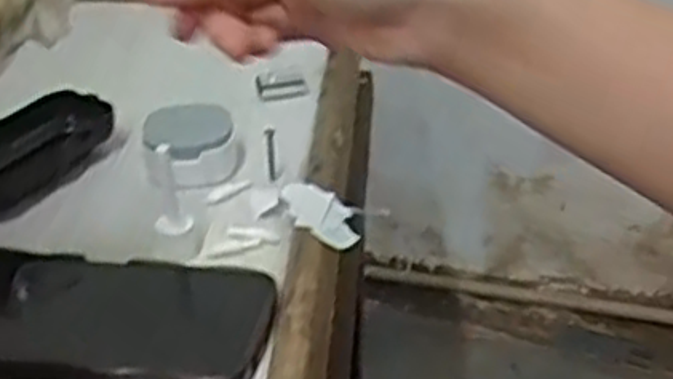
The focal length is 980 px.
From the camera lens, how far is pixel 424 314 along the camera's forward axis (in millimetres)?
1645

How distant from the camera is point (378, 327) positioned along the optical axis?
164.7 centimetres

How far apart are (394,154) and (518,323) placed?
1.141 feet

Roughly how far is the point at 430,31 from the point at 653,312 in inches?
48.10

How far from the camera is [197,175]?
0.562 m

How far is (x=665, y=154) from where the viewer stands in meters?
0.340

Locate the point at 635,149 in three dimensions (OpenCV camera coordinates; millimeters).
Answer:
(106, -14, 345)

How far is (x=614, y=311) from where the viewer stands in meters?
1.483

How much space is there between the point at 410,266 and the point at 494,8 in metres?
1.290

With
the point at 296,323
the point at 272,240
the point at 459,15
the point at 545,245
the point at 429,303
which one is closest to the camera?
the point at 459,15

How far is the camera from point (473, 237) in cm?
151.6

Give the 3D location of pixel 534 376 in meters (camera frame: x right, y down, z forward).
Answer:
(0.308, 0.291, 1.503)

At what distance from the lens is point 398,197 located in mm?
1536

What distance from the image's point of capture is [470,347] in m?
1.611

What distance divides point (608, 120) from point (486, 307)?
1.248 m

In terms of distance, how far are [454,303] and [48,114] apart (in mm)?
1062

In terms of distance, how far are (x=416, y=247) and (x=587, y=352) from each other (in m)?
0.320

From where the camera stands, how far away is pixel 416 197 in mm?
1525

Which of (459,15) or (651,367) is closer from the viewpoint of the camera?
(459,15)

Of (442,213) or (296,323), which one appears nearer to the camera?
(296,323)

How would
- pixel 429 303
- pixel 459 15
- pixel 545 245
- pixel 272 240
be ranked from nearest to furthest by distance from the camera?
pixel 459 15 < pixel 272 240 < pixel 545 245 < pixel 429 303

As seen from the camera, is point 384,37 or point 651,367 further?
point 651,367

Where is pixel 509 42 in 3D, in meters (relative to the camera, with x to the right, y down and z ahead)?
(0.060, -0.051, 0.340)
